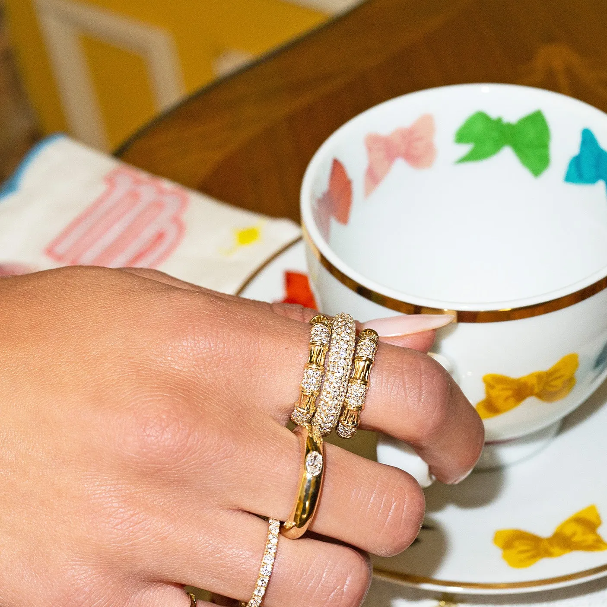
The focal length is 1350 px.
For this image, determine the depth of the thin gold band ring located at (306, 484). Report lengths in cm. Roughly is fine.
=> 26 centimetres.
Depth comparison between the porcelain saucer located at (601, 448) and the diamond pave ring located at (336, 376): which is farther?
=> The porcelain saucer.
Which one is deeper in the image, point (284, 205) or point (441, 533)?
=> Point (284, 205).
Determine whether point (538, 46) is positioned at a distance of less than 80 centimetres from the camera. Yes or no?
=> Yes.
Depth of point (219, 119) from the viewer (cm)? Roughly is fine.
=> 43 centimetres.
